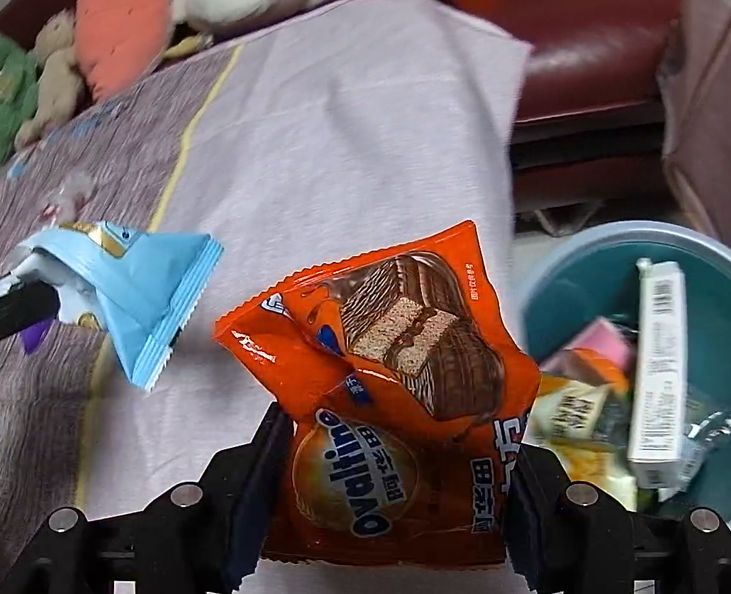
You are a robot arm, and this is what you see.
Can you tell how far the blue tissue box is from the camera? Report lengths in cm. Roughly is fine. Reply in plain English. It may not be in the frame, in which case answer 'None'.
None
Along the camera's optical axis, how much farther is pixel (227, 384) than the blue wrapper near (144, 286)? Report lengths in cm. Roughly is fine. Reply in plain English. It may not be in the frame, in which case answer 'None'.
The depth offset of pixel (227, 384) relative to the blue wrapper near (144, 286) is 9 cm.
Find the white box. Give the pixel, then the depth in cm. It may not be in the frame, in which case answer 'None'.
(658, 371), 23 cm
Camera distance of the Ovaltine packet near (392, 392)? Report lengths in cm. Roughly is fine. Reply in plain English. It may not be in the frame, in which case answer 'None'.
In camera coordinates, the Ovaltine packet near (392, 392) has a depth of 8 cm.
